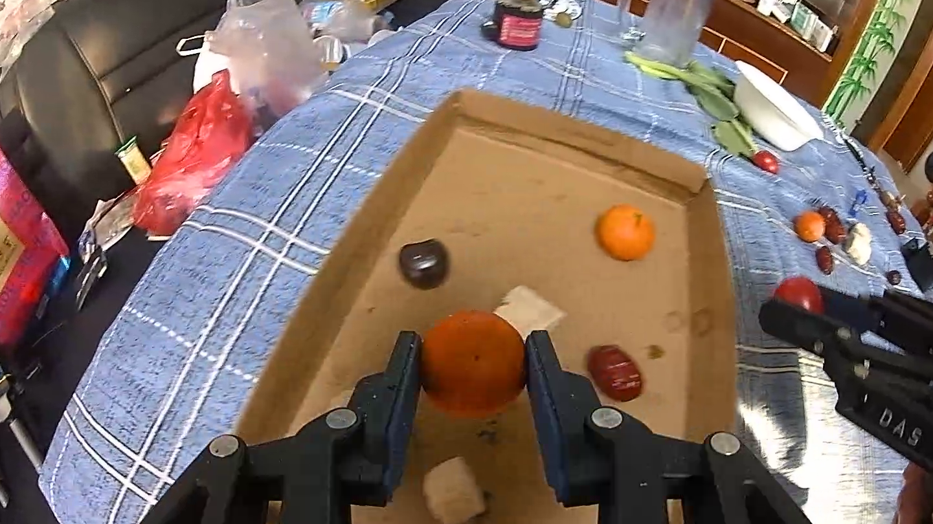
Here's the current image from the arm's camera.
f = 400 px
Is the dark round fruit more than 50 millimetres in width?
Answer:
No
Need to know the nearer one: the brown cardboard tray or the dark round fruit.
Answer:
The dark round fruit
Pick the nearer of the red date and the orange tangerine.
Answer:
The orange tangerine
